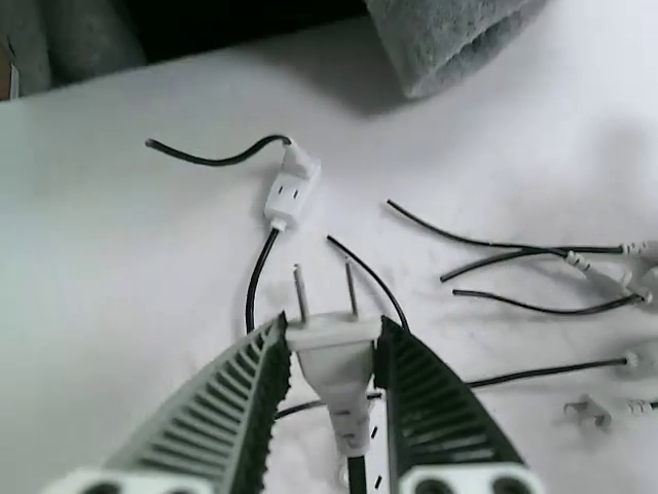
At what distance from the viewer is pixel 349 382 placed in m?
0.125

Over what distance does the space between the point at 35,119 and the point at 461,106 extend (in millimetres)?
337

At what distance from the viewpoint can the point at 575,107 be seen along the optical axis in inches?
13.99

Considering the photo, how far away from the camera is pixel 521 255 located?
31.2cm

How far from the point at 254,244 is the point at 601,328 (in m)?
0.230

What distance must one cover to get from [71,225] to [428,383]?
309 mm

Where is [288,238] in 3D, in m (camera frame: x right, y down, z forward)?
(-0.023, -0.003, 0.323)

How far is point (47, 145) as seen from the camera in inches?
14.25

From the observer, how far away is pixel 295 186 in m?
0.323

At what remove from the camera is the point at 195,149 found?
355mm

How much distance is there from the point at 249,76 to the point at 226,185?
0.102 metres

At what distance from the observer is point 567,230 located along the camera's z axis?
31.6 cm

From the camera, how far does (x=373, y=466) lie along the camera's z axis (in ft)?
0.913

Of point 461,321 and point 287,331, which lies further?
point 461,321

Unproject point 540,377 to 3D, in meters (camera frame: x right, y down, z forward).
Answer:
(0.131, 0.080, 0.281)

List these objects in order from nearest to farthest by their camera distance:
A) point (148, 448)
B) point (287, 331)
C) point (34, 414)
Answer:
point (148, 448), point (287, 331), point (34, 414)

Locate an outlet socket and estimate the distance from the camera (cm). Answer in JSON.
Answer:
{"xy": [288, 196], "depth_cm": 31.9}

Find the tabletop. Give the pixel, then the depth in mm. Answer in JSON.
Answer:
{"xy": [123, 256], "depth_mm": 322}

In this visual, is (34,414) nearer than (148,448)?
No
